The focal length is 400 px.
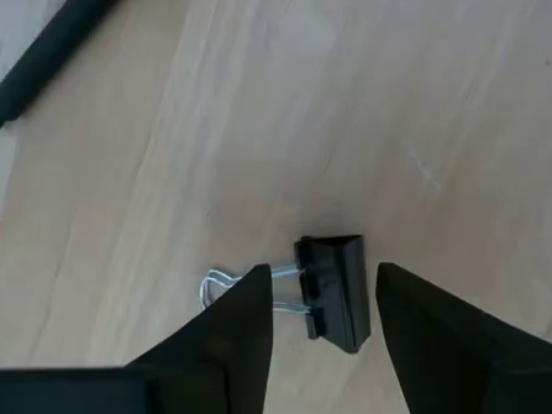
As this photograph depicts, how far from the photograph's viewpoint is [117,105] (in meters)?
0.13

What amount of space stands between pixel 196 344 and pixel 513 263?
9.7 cm

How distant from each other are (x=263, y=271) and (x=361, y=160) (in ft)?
0.15

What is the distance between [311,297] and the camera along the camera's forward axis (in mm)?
124

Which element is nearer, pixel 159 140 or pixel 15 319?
pixel 159 140

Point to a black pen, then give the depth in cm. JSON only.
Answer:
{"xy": [59, 48], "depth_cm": 12.7}

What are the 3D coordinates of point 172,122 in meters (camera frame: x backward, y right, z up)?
(-0.128, -0.033, 0.027)

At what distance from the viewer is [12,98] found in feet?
0.43

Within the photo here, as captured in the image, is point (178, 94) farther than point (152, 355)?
Yes

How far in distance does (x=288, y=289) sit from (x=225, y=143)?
0.167ft

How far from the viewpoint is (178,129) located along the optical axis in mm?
128

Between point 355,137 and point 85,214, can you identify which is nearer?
point 355,137

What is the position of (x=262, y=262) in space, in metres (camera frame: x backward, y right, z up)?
(-0.130, -0.004, -0.018)

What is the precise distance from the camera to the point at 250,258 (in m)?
0.13

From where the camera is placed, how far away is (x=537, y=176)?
110 millimetres

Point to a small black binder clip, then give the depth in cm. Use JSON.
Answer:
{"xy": [337, 288], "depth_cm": 11.7}

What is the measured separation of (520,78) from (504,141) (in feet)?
0.06

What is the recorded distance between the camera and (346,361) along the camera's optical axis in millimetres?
131

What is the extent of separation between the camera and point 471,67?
10.9 cm
